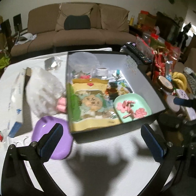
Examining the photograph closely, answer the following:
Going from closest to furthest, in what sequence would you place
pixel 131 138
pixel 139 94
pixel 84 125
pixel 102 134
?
1. pixel 102 134
2. pixel 84 125
3. pixel 131 138
4. pixel 139 94

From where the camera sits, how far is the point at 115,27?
1.195 metres

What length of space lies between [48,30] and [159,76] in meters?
1.543

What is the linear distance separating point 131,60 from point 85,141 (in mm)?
377

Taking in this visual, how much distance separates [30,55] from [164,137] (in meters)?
1.336

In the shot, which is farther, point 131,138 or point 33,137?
point 131,138

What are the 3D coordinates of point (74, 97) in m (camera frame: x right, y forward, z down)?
(-0.079, 0.308, 0.000)

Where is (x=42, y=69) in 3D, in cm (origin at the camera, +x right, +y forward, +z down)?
(-21.5, 30.0, -10.7)

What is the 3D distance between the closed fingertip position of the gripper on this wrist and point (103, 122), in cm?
12.7

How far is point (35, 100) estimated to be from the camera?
235 millimetres

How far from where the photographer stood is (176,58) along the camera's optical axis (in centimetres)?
40.6

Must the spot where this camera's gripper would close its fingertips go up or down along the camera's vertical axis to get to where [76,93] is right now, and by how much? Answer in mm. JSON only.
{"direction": "up", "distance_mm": 50}

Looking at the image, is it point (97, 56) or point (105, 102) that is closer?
point (105, 102)

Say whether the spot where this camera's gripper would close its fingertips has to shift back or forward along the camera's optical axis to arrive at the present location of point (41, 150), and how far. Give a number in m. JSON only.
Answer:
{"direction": "back", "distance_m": 0.070}

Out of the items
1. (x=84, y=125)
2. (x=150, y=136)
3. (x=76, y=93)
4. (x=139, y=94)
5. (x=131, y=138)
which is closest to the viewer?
(x=150, y=136)

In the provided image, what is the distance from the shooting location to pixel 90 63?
0.327 meters

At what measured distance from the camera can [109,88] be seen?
394mm

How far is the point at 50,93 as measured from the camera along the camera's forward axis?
0.254 meters

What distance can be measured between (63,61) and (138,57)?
1.320 feet

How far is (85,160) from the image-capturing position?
222 mm

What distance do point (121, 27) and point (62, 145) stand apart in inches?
68.51

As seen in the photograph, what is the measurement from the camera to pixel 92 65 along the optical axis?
32.6 cm

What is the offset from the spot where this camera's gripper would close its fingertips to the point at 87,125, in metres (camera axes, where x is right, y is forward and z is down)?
(-0.034, 0.110, 0.039)

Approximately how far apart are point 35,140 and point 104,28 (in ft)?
5.289

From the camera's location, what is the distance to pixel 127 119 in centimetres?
30.3

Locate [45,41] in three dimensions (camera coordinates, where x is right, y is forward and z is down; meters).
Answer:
(-0.607, 0.783, -0.634)

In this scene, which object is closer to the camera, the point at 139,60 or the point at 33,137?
the point at 33,137
